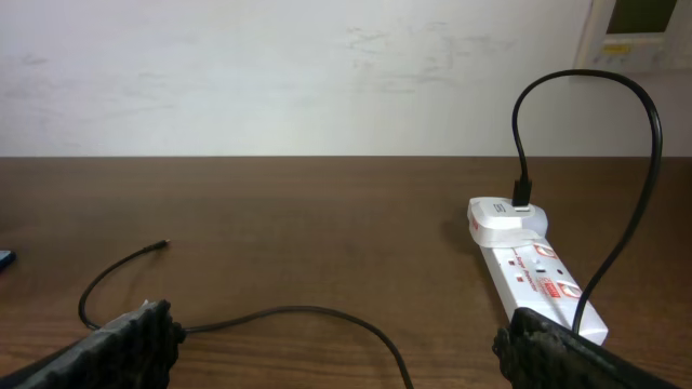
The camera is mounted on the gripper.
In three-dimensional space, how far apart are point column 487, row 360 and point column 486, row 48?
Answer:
Roughly 0.454 m.
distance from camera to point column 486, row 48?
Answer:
Roughly 0.535 m.
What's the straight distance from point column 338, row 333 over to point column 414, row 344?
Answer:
Roughly 0.063 m.
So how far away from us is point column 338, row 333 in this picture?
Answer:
Roughly 0.298 m.
